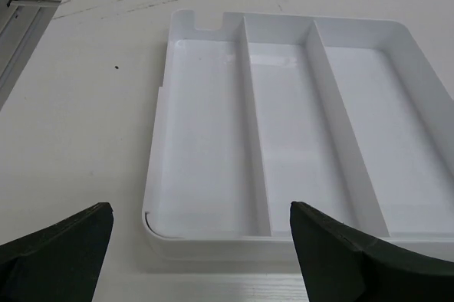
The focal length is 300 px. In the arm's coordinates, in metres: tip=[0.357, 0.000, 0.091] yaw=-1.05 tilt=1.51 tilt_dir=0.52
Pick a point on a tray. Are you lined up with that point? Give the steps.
Tray: pixel (325, 112)
Where the gripper would land if lowered vertically: (197, 246)
Offset right in the picture: about 0.124 m
Offset up in the picture: about 0.152 m
Picture right, in the arm's axes = (cos(yaw), sin(yaw)) = (cos(-1.05), sin(-1.05)) = (0.498, -0.867)
Picture up, in the arm's axes = (-sin(yaw), cos(yaw)) = (0.867, 0.498)
Move = offset right * picture right + offset up * picture up = 0.124 * (0.498, -0.867) + 0.152 * (0.867, 0.498) = (0.194, -0.032) m
Goal = tip + move = (0.357, 0.000) + (0.194, -0.032) = (0.551, -0.032) m
Length of the move = sqrt(0.194^2 + (-0.032)^2) = 0.197 m
Lined up (within 0.02 m)? 0.197 >= 0.02, so no
